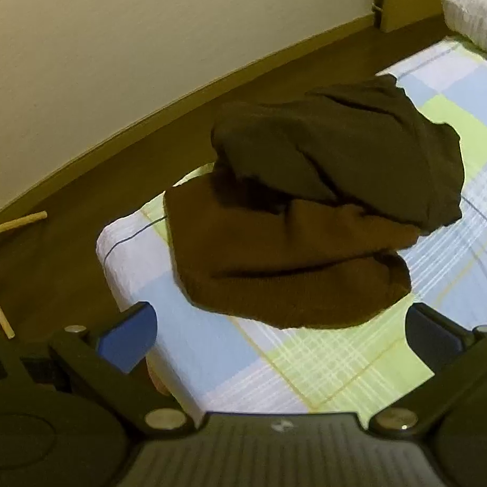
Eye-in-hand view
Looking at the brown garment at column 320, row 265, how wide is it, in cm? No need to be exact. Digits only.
13
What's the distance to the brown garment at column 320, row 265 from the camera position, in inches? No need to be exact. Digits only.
16
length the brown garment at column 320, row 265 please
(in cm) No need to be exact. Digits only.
27
